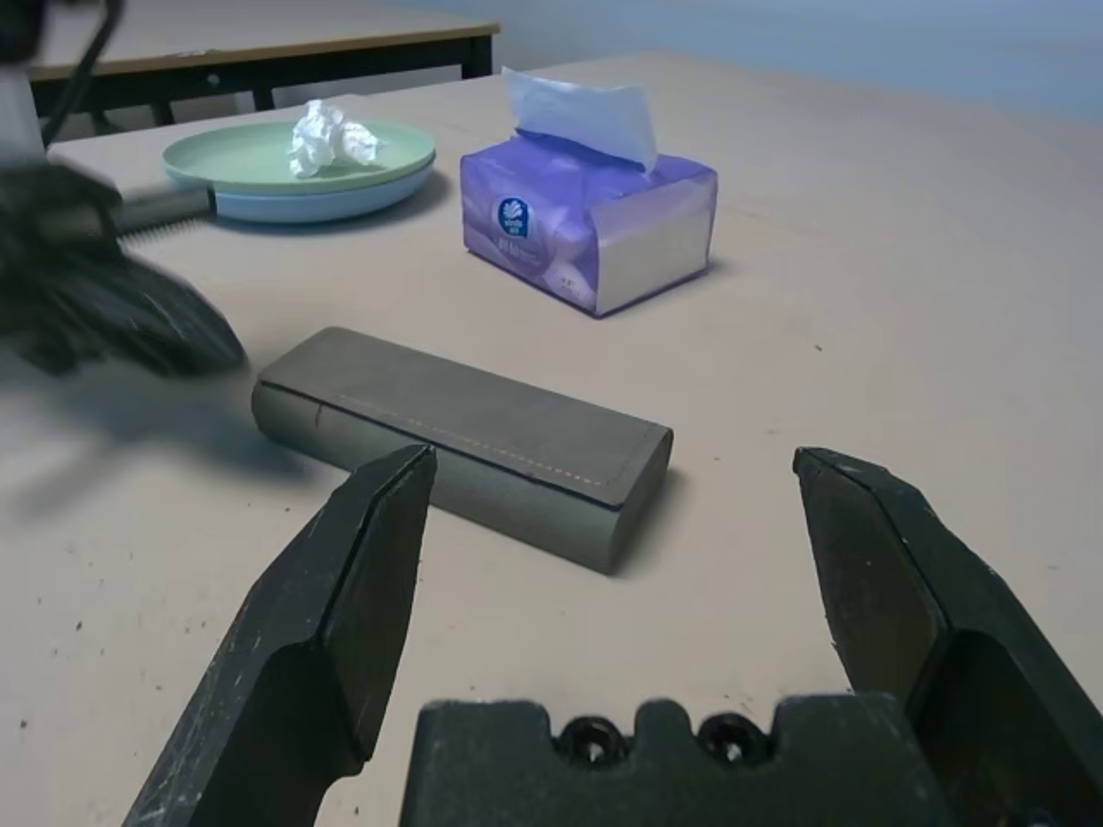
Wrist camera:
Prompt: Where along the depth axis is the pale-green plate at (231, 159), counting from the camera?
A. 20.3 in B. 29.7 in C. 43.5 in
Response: A.

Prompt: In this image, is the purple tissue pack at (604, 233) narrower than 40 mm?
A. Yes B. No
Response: B.

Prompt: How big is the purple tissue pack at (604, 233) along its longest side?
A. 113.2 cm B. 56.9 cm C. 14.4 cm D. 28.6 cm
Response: C.

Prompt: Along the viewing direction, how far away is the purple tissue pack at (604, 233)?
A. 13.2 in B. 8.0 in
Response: A.

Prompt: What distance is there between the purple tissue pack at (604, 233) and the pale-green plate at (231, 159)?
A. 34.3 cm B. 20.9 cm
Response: A.

